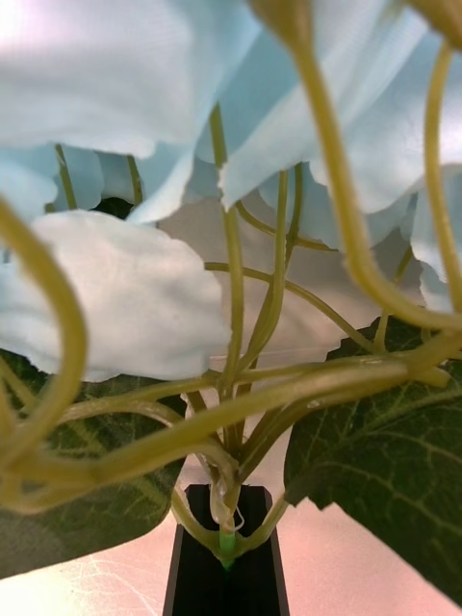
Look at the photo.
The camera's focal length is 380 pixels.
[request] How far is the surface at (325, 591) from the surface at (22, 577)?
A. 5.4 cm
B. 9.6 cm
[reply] B. 9.6 cm
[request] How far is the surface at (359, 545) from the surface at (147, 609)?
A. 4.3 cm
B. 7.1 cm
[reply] B. 7.1 cm
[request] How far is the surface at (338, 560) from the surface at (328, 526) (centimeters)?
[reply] 1.3 cm
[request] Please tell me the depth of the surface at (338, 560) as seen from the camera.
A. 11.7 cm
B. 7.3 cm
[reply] A. 11.7 cm
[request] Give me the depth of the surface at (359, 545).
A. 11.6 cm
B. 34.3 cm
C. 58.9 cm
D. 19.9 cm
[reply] A. 11.6 cm
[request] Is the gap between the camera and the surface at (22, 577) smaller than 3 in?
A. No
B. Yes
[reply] A. No
